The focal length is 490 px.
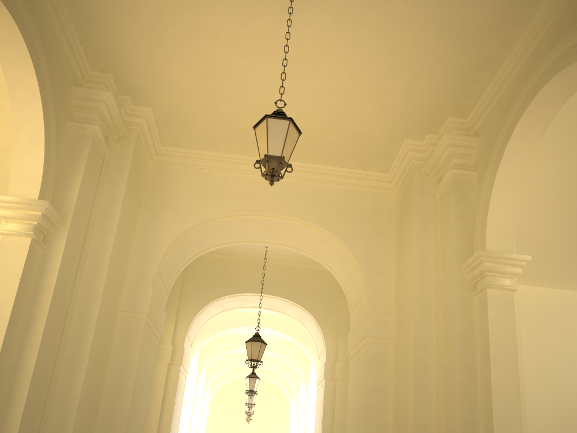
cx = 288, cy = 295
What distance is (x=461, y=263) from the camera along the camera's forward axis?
6722 millimetres

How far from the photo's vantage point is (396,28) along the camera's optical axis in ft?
19.7

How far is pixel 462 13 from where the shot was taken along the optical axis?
5722 millimetres

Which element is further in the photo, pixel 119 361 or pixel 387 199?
pixel 387 199

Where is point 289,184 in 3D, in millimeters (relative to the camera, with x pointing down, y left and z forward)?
(-1995, -15, 8904)

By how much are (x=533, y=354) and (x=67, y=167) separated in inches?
467

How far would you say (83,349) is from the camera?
6.70m

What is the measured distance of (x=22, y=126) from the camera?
5.98m

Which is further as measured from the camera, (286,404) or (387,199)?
(286,404)

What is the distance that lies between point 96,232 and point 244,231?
2942mm

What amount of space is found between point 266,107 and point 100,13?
8.27 feet

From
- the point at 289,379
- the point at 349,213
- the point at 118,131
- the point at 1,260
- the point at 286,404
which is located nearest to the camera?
the point at 1,260

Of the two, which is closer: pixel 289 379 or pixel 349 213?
pixel 349 213

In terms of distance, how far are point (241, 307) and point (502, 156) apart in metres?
9.18

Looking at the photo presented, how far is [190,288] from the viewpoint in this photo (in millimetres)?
12835

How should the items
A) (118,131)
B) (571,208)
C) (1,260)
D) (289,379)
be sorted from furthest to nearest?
(289,379) → (571,208) → (118,131) → (1,260)

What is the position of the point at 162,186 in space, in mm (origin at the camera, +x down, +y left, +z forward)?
(-1916, 2216, 8683)

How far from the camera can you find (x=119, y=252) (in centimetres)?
756

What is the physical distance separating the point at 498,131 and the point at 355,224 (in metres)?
2.89

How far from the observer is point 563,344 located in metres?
13.2

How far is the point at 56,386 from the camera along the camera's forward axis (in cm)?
646

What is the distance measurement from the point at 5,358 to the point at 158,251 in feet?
10.5

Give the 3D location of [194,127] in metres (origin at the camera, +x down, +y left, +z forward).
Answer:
(-2.77, 1.55, 8.13)
